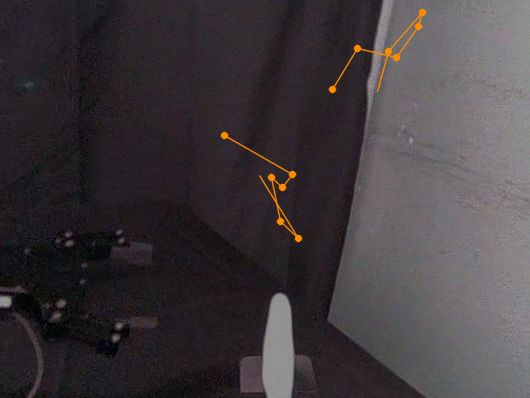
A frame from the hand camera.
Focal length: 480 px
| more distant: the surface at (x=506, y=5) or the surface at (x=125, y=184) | The surface at (x=125, y=184) |
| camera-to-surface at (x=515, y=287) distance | 69.3 centimeters |
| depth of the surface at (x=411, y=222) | 82.5 centimeters |
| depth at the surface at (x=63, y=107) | 72.0 centimeters |
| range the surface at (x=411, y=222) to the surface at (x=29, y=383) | 63.4 centimeters |
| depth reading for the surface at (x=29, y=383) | 39.6 centimeters |
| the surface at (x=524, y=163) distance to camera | 66.9 centimeters |
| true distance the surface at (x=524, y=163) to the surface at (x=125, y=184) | 62.7 centimeters |
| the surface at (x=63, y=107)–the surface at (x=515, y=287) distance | 72.2 centimeters |
